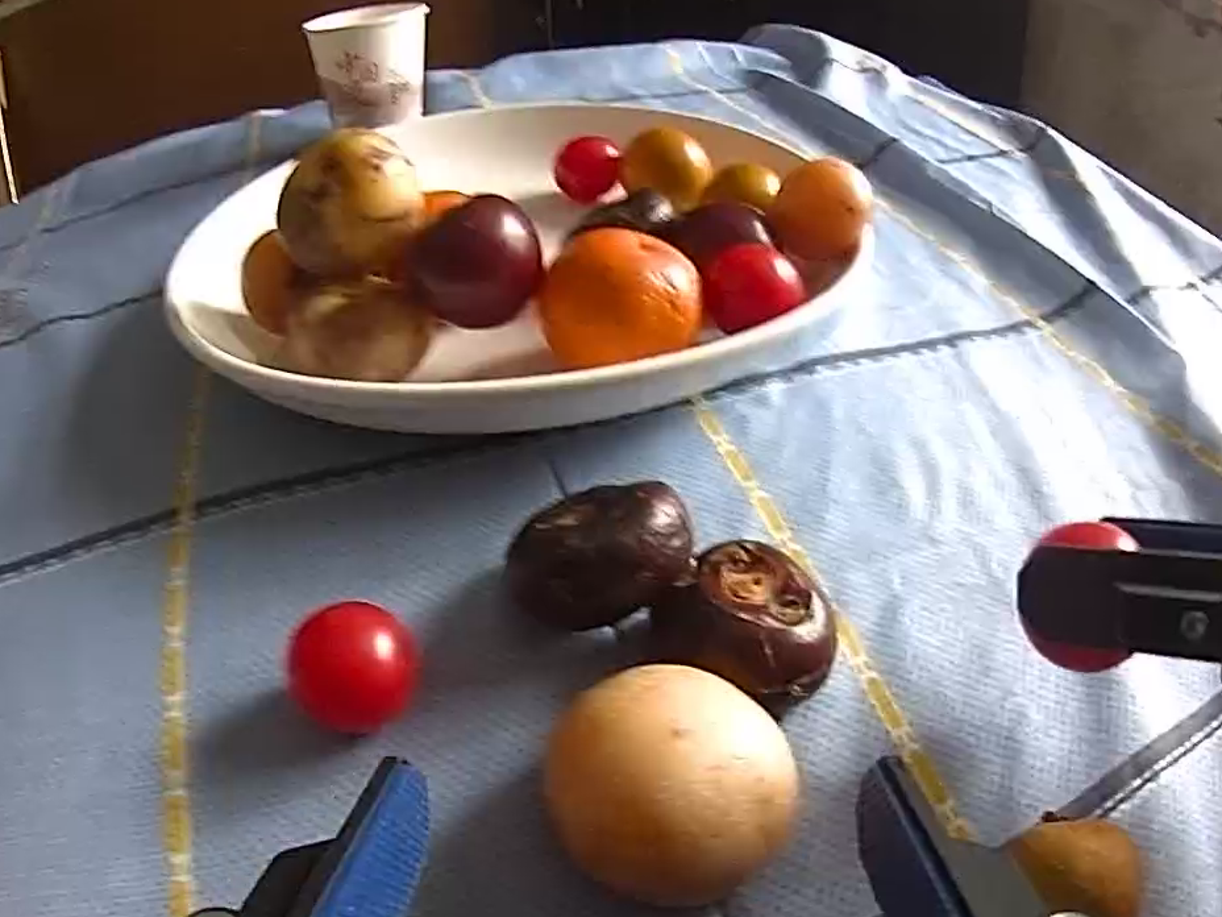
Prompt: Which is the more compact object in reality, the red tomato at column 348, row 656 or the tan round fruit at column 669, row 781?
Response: red tomato

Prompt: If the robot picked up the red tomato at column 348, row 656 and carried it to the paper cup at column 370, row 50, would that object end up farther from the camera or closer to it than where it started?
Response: farther

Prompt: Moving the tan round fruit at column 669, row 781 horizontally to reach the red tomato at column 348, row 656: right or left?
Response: left

